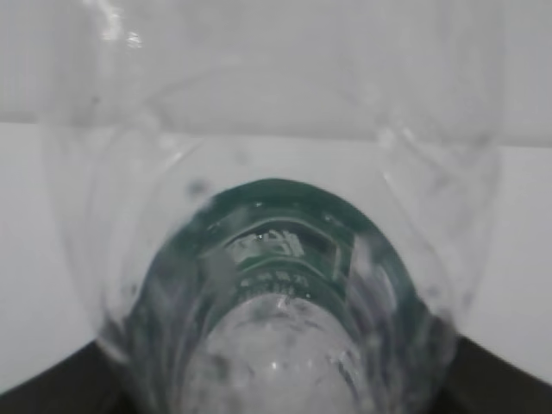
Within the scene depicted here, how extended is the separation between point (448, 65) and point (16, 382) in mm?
385

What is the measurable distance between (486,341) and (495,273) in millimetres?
55

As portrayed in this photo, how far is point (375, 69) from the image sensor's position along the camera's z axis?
0.38m

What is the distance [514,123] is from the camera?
0.41 m

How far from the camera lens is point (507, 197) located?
32.1 centimetres

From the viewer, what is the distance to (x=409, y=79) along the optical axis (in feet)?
1.28

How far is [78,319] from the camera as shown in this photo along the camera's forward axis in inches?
8.68

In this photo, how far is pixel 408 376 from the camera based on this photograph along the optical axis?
8.1 cm

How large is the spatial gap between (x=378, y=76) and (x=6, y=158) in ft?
1.08

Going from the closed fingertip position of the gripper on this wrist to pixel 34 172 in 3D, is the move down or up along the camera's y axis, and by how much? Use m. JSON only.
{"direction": "up", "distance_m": 0.041}

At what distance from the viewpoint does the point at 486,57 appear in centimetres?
37.6

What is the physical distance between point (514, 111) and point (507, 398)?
40.9 centimetres

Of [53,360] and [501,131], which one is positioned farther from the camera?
[501,131]

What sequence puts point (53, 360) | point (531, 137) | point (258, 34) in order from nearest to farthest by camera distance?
point (53, 360), point (258, 34), point (531, 137)

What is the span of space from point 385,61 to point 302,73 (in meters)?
0.07

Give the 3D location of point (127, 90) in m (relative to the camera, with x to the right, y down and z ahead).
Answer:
(-0.136, -0.092, 0.385)

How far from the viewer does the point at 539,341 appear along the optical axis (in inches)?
8.40

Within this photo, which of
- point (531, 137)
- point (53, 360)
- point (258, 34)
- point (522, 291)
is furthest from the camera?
point (531, 137)

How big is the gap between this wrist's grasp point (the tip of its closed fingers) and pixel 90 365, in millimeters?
58

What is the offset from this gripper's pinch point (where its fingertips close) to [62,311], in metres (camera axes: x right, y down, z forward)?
(-0.112, 0.037, 0.103)

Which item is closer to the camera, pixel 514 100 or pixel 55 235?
pixel 55 235

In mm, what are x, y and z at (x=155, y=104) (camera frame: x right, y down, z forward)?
(-112, -80, 388)

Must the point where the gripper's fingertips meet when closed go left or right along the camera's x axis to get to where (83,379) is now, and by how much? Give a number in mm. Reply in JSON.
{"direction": "left", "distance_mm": 30}

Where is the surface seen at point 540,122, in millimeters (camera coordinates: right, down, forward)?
(253, -66, 411)

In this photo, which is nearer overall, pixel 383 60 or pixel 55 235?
pixel 55 235

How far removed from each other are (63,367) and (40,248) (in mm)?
222

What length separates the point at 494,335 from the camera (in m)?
0.22
